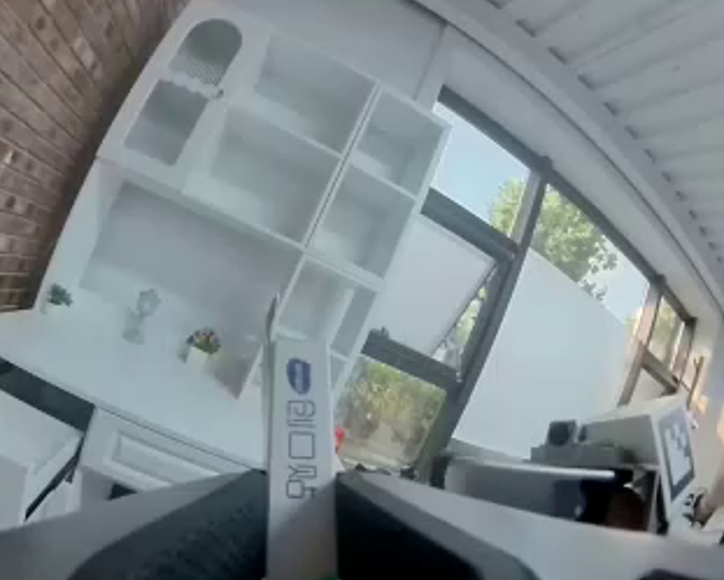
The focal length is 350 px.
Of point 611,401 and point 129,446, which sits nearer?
point 129,446

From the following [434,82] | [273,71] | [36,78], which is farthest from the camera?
[434,82]

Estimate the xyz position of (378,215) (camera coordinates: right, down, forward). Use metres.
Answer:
(0.068, -0.293, 1.384)

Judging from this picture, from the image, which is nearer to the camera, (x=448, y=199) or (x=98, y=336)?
(x=98, y=336)

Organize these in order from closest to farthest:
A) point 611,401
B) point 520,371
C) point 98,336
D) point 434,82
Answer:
1. point 98,336
2. point 434,82
3. point 520,371
4. point 611,401

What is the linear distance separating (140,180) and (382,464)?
1.908 metres

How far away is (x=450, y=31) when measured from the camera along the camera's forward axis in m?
1.630

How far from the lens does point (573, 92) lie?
1815mm

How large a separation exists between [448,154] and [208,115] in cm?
147.5

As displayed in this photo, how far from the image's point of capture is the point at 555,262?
2.319 meters

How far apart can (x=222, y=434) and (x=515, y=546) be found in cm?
79.4

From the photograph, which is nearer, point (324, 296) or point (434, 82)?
point (324, 296)

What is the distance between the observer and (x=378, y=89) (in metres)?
1.124

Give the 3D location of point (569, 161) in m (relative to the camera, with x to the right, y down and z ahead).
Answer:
(1.380, -0.835, 2.174)

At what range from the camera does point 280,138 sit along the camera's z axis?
1.090m

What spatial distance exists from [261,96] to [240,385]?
108.0cm

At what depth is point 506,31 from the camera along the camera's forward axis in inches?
64.53

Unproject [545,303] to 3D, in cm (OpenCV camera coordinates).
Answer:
(122.2, 8.4, 228.0)

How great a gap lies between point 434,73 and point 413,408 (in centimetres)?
178.4

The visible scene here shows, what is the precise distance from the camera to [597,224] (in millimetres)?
2471

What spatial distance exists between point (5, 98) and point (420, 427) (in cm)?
230.0

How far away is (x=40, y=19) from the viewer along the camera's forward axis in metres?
0.468

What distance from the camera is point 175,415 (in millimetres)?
686
